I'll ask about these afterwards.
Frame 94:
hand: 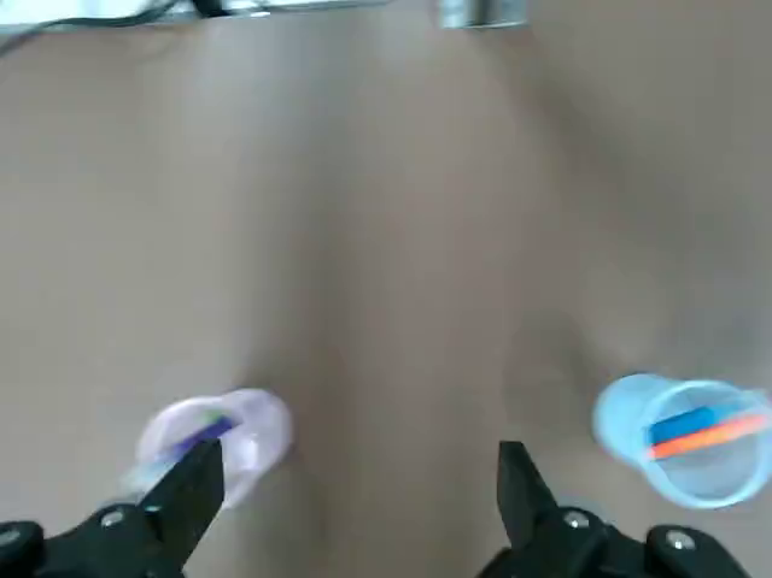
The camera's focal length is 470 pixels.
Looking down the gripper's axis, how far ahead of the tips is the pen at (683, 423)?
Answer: About 23.1 cm.
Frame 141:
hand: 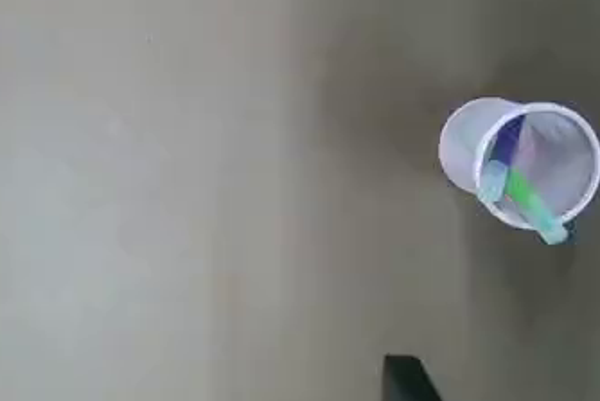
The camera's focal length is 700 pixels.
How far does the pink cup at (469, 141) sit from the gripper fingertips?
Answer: Around 40.7 cm to the pink cup at (469, 141).
